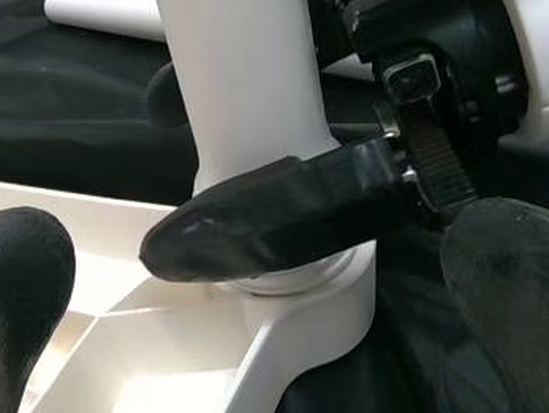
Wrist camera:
What's the z-distance of pixel (442, 391) from the camera, in centimeters? Number only.
19.2

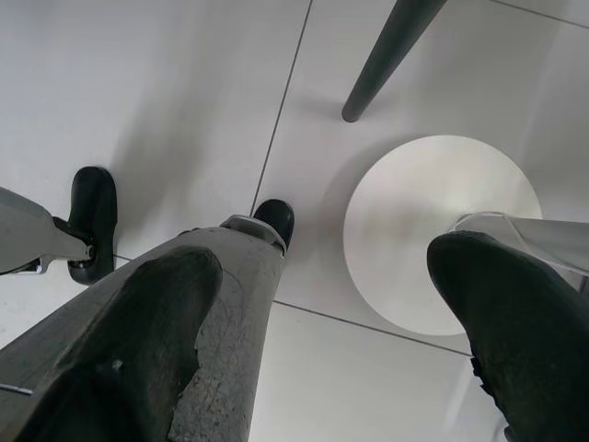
What's the z-distance of pixel (302, 299) from the camera, in centimeters? Number only.
60.1

